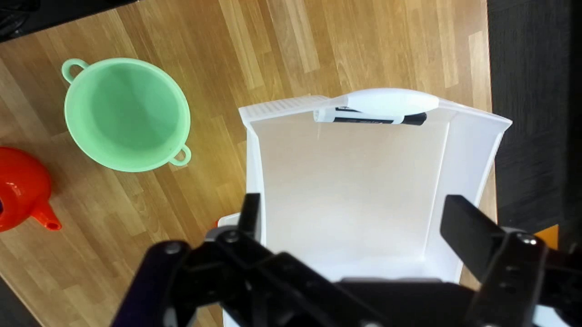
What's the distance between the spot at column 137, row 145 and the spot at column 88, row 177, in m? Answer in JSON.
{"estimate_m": 0.096}
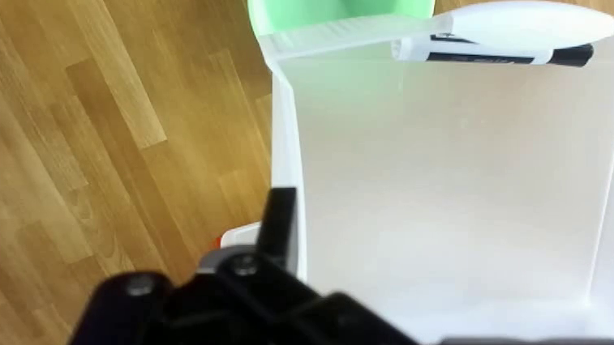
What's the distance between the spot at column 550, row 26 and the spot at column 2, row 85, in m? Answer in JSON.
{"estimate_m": 0.444}
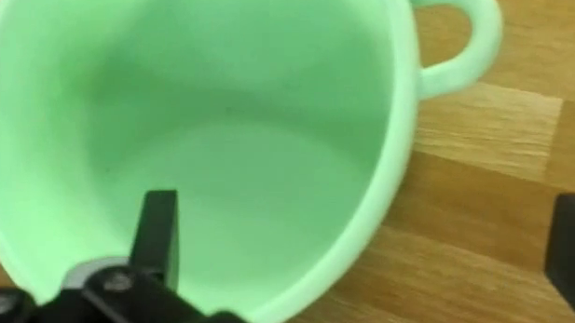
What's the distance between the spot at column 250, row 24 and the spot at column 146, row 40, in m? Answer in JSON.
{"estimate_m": 0.043}
